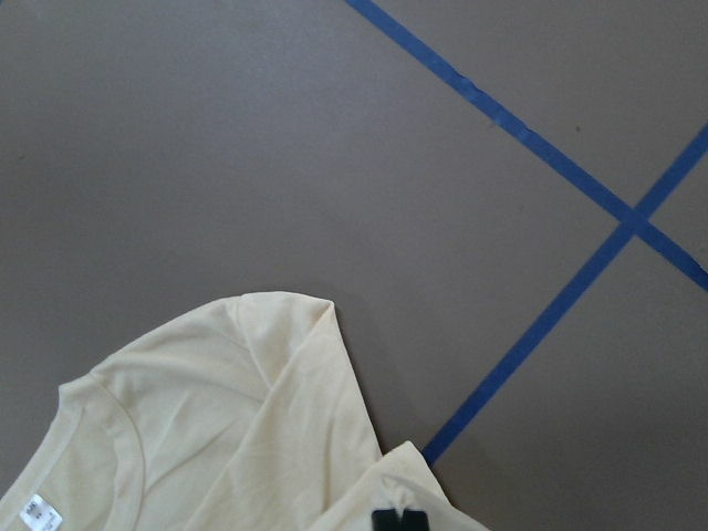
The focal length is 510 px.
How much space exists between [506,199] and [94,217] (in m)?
0.260

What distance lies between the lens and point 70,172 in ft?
1.103

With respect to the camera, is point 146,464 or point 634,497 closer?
point 634,497

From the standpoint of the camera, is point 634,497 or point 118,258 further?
point 118,258

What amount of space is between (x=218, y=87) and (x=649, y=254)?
0.907 feet

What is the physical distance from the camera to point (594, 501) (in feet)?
0.950

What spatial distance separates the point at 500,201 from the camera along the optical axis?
0.982ft

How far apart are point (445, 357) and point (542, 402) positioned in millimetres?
60

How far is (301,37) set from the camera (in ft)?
1.040

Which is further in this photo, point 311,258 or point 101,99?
point 101,99

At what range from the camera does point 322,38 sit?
0.315 metres

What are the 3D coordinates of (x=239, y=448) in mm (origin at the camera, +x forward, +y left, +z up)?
(305, 69, -110)

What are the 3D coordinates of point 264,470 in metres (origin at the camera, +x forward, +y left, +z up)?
(0.298, 0.053, -0.121)

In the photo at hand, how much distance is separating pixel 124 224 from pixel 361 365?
17.7 cm

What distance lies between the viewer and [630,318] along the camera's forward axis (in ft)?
0.947

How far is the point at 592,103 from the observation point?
294 millimetres

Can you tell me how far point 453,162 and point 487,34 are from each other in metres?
0.078

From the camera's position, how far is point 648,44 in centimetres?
29.0

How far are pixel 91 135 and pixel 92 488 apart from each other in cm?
22.8

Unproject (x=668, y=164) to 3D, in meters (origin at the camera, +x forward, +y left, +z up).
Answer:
(0.288, -0.177, 0.056)

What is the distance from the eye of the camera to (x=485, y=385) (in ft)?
0.980
